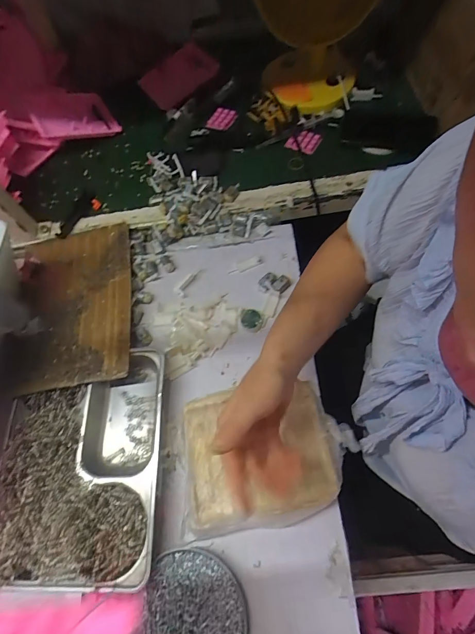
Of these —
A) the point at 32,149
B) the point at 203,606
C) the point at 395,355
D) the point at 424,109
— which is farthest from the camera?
the point at 32,149

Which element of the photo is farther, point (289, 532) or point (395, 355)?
point (289, 532)

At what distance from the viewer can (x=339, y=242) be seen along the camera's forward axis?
1.445 ft

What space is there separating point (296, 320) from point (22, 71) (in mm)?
1171

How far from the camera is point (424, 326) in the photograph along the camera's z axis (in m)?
0.305

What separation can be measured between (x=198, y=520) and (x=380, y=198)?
1.389 feet

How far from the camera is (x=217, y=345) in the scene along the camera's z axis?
1.692ft

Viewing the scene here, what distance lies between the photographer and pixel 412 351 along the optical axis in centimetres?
32.1

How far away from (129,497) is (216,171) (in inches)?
22.69

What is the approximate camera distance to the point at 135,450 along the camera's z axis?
1.523 ft

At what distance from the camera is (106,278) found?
568 millimetres

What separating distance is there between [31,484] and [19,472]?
0.029m

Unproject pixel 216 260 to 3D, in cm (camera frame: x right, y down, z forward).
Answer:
(-3.7, -9.8, 58.8)

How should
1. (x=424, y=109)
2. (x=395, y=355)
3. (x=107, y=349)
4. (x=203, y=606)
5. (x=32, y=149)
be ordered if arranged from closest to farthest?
(x=395, y=355)
(x=203, y=606)
(x=107, y=349)
(x=424, y=109)
(x=32, y=149)

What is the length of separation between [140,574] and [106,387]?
0.815 ft

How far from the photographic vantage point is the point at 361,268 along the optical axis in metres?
0.419

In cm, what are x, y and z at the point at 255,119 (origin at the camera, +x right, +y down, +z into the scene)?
(3.7, -41.6, 71.1)

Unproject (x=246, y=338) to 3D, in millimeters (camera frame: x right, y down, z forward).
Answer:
(14, 33, 516)

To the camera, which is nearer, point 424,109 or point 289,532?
point 289,532

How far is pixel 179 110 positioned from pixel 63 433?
26.10 inches

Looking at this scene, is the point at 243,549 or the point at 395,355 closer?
the point at 395,355

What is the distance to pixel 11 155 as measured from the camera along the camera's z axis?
2.270 feet

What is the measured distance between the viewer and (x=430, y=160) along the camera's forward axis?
12.03 inches
